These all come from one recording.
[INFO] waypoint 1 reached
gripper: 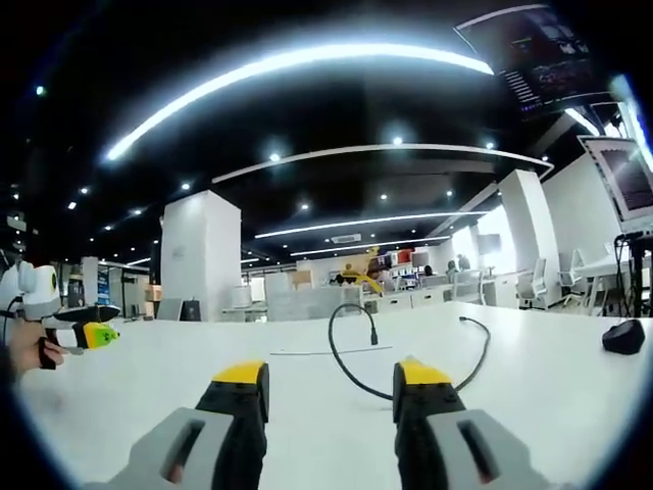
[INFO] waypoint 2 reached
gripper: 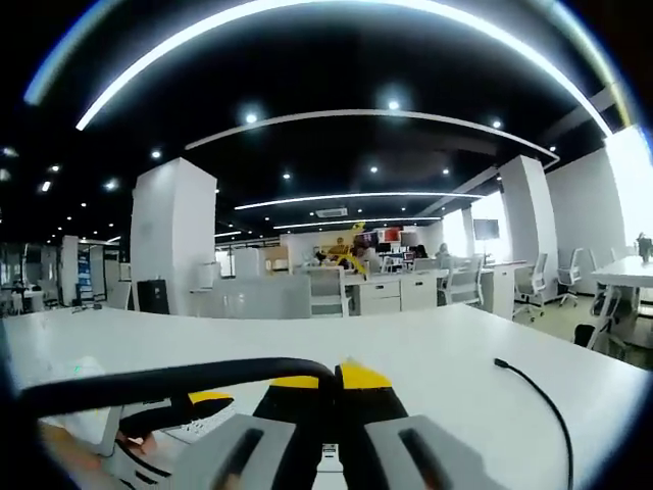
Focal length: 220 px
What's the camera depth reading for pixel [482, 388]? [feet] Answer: Depth: 0.7 ft.
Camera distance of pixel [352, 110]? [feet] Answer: I'd say 6.8 ft.
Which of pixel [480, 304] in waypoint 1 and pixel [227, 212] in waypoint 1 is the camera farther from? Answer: Pixel [227, 212] in waypoint 1 is more distant.
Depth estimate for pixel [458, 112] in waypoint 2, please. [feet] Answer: I'd say 6.8 ft.
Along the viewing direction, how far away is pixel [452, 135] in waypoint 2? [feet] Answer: Roughly 8.6 ft from the viewpoint.
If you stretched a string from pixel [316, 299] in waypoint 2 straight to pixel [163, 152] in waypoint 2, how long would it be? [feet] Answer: 10.3 ft or so.
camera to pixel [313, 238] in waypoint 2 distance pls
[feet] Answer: Around 17.6 ft.
